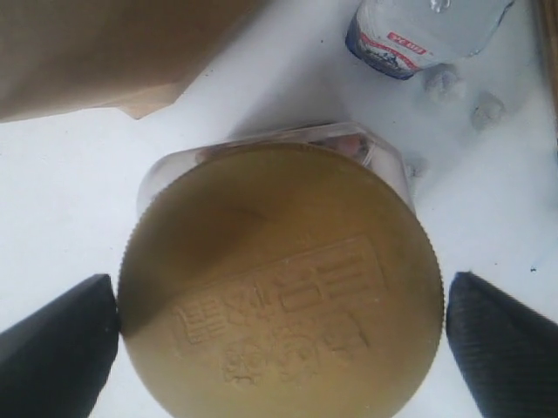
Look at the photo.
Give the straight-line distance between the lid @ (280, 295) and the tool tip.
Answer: 11 mm.
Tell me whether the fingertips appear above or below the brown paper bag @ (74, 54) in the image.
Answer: Below.
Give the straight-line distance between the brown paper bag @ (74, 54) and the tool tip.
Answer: 99 mm.
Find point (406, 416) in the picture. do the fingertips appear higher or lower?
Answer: Higher.
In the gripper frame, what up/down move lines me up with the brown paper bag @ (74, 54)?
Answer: Up: 64 mm.
